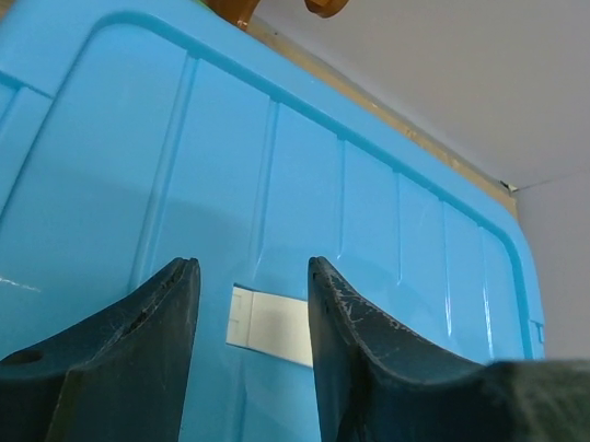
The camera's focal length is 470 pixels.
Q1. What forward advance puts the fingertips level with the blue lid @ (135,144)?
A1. 3.4 centimetres

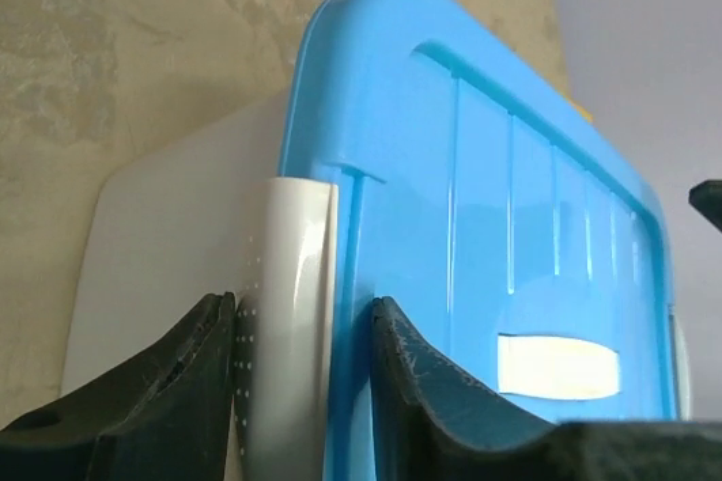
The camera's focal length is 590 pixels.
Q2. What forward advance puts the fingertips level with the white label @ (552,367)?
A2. 2.6 centimetres

